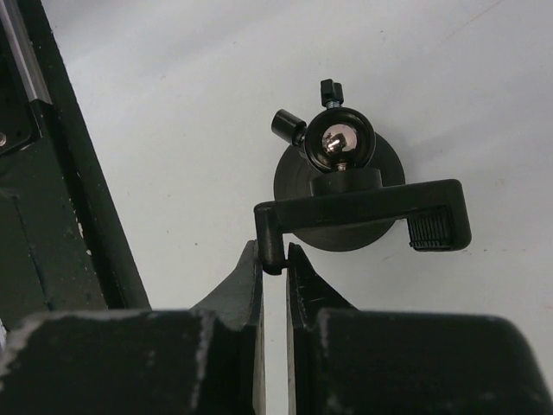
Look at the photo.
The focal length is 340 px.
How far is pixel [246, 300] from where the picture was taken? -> roughly 3.3 in
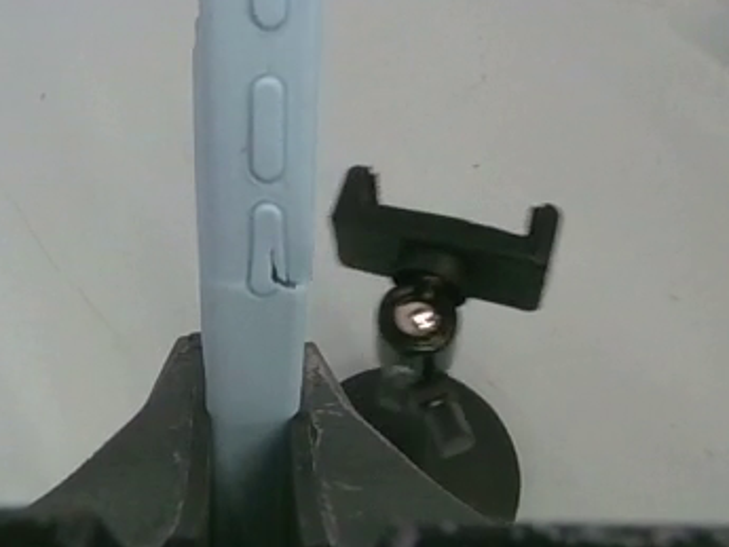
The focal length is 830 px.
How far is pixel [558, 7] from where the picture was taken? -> roughly 23.3 in
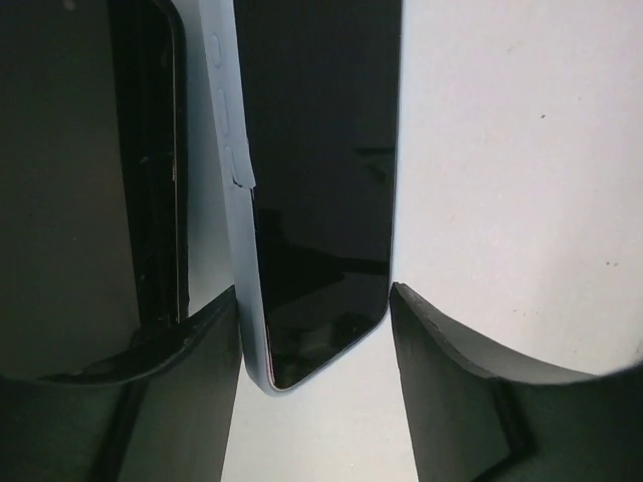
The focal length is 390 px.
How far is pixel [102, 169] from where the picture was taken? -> roughly 5.1 in
